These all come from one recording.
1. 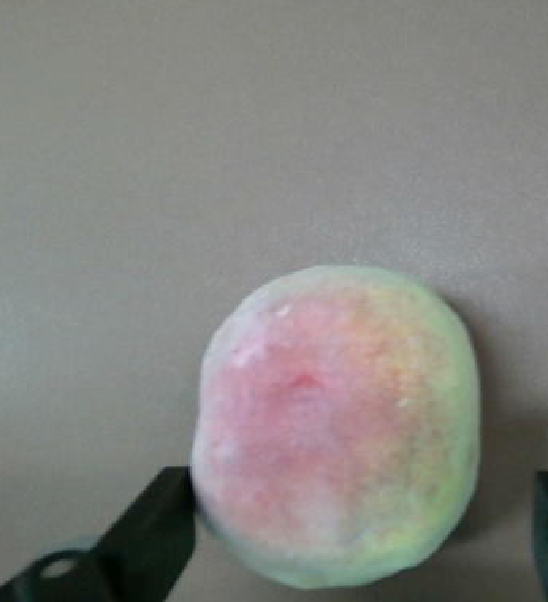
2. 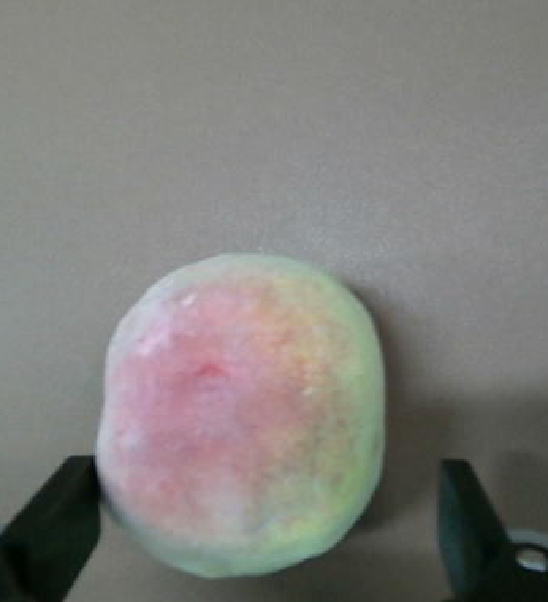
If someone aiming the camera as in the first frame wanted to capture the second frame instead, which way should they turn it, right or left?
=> right
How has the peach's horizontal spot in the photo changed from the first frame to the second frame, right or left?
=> left
